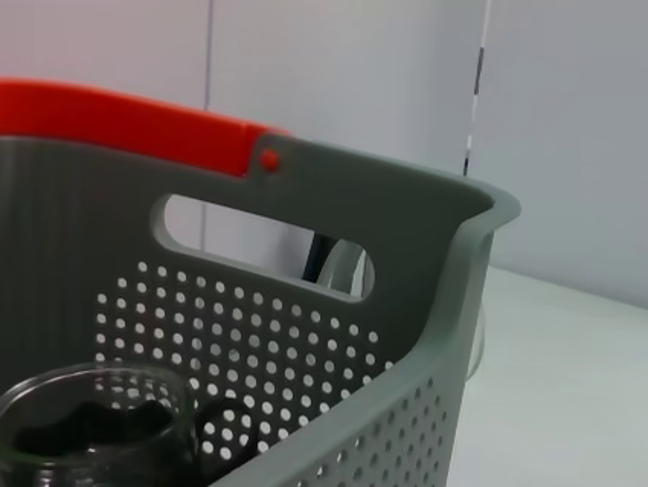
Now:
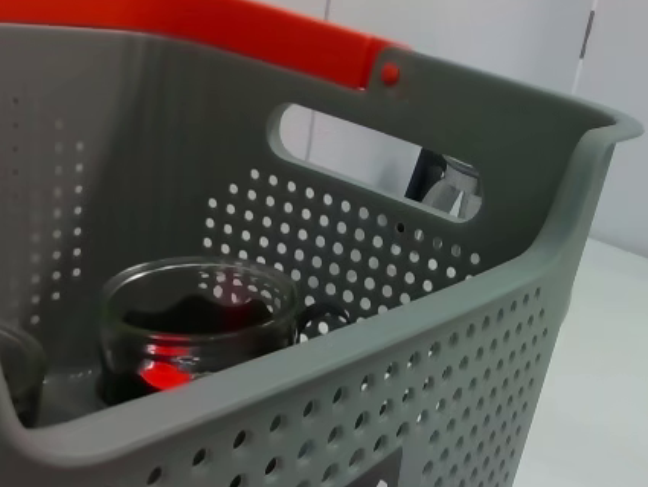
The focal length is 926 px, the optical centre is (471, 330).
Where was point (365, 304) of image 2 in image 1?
[269, 388]
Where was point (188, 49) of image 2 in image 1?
[61, 148]
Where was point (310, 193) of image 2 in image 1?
[201, 281]
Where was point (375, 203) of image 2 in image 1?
[269, 288]
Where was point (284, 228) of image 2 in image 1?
[178, 318]
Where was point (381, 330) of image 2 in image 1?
[263, 471]
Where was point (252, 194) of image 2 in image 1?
[142, 287]
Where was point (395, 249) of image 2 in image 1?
[293, 332]
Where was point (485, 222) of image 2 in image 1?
[379, 301]
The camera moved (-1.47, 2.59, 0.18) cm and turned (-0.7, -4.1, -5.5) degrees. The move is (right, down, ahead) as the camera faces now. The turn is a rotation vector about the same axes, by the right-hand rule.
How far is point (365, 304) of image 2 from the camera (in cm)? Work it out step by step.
Match in image 1: (269, 388)
Lens distortion: small
Corrected for the turn = (269, 388) rotated by (0.7, 4.1, 5.5) degrees = (333, 360)
Disparity in y = 360 - 304 = 56 px
Pixels from centre = 360 - 330 = 30 px
Depth = (focal length × move down - pixels from centre × move ahead) / disparity = (926 × 2.59 - 30 × 0.18) / 56 = (2398.34 - 5.4) / 56 = 2392.94 / 56 = 42.7 cm
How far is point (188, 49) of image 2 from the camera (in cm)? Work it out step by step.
Match in image 1: (61, 148)
Lens distortion: small
Corrected for the turn = (61, 148) rotated by (0.7, 4.1, 5.5) degrees = (156, 107)
Disparity in y = 107 - 49 = 58 px
Pixels from centre = 107 - 330 = -223 px
Depth = (focal length × move down - pixels from centre × move ahead) / disparity = (926 × 2.59 - (-223) × 0.18) / 58 = (2398.34 - (-40.14)) / 58 = 2438.48 / 58 = 42.0 cm
